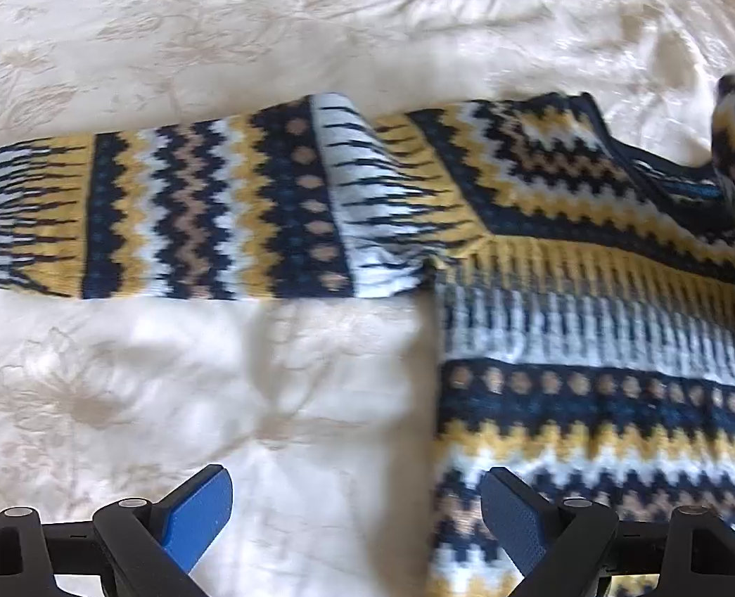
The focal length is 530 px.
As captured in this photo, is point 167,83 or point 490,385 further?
point 167,83

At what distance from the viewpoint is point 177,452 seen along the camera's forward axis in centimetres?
21.2

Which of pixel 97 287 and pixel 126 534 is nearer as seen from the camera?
pixel 126 534

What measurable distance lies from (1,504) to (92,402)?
66 millimetres

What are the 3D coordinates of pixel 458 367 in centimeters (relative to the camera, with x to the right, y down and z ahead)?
(4.3, 3.2, 24.3)

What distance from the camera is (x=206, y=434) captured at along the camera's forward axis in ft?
0.720

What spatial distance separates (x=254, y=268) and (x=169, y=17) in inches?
10.56

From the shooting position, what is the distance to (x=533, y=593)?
0.065 m

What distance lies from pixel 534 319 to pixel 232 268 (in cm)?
15.8

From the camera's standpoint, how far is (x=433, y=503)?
0.209m

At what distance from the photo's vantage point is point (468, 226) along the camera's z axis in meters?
0.291

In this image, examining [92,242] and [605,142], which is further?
[605,142]

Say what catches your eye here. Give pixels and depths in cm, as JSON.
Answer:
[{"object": "bed", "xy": [222, 12], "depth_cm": 37.9}]

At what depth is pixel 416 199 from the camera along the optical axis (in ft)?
0.950

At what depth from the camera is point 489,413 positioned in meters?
0.233

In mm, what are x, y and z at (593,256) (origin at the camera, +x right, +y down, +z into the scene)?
(136, -28, 295)

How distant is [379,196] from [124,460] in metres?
0.186

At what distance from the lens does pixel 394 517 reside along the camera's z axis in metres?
0.211
